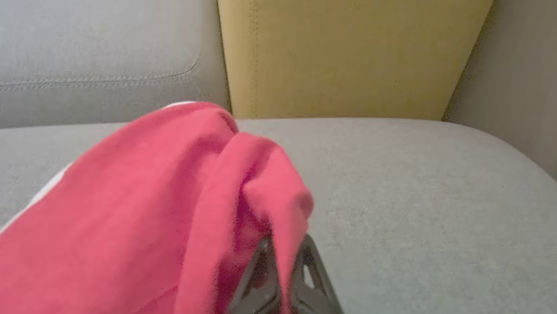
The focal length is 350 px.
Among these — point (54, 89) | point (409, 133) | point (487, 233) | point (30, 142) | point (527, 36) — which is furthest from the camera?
point (54, 89)

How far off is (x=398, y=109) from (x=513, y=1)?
172 millimetres

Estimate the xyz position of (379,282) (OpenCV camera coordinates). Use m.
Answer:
(0.058, 0.071, 0.191)

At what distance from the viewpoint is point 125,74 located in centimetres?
48.0

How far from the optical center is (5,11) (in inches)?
21.50

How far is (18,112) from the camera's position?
46.0 centimetres

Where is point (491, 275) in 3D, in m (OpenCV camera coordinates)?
(0.130, 0.072, 0.201)

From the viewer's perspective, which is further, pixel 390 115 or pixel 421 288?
pixel 390 115

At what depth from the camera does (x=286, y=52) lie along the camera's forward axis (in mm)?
435

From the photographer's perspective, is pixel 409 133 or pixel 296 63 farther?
pixel 296 63

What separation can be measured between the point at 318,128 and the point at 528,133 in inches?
10.72

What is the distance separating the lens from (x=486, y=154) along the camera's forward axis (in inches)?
12.84

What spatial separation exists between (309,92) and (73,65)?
30.7cm

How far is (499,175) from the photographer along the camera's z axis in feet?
0.964

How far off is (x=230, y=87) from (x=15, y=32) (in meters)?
0.300

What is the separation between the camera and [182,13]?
0.619m

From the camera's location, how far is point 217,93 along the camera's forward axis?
530 mm

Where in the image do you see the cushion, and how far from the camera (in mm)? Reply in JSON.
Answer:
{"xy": [465, 217], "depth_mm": 241}
